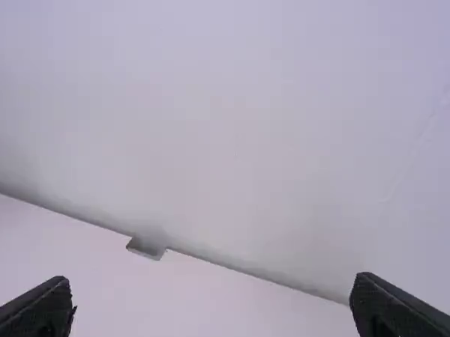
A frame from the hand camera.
**Question:** Is the gripper currently to the right of the small grey bracket at column 145, row 249, so that it must move left? (Y/N)
**Answer:** Y

**Question:** How far forward until the jaws are level with the small grey bracket at column 145, row 249? Report lengths in mm.
**Answer:** approximately 347 millimeters

